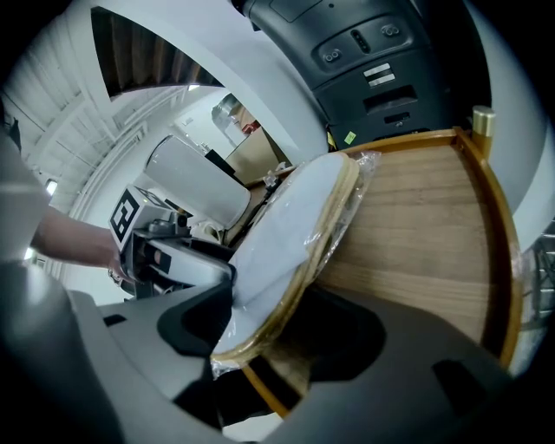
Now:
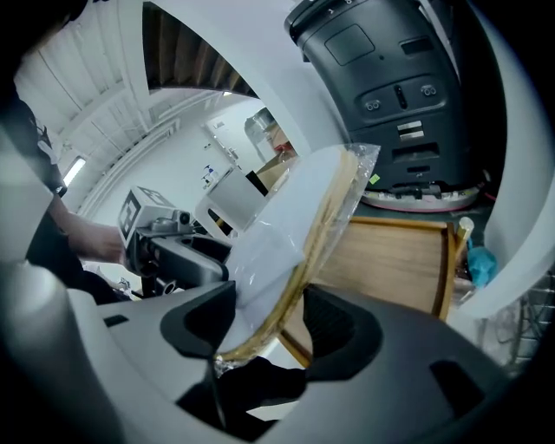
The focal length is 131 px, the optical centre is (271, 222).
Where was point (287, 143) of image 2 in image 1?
[254, 122]
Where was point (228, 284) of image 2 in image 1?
on the gripper
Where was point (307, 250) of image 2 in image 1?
moved
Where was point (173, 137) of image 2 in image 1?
[142, 142]
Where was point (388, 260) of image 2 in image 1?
[385, 193]
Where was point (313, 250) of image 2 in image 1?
moved
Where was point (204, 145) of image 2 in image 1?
[175, 144]
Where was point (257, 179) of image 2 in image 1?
[218, 158]
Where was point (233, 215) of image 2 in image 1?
[177, 191]
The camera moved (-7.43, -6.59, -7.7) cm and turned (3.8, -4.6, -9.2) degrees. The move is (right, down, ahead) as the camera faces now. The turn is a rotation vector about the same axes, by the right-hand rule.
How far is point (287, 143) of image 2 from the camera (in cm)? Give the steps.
Match in image 1: (254, 122)
Lens distortion: too large to triangulate
Estimated depth ≈ 107.2 cm
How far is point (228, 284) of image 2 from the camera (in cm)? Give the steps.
Match in image 1: it moves with the camera, so can't triangulate
Estimated depth ≈ 8.5 cm
